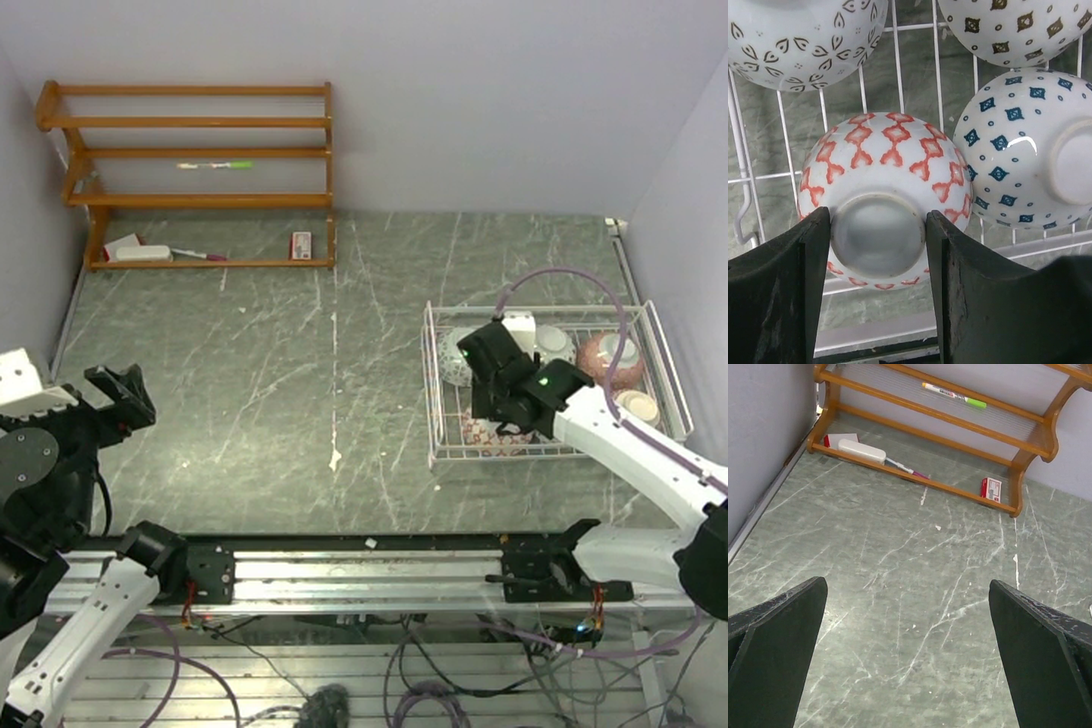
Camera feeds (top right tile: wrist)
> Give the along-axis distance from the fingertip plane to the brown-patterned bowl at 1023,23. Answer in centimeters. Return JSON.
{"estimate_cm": 9.1}
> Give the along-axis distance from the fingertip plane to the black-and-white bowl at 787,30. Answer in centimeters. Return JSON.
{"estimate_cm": 6.4}
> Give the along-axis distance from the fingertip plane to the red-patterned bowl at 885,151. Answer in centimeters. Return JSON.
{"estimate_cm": 2.8}
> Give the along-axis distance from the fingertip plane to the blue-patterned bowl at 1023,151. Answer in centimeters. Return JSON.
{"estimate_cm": 3.9}
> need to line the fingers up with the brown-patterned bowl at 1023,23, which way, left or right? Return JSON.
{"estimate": "right"}
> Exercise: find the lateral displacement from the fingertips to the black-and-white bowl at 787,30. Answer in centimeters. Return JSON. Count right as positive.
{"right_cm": -4.7}
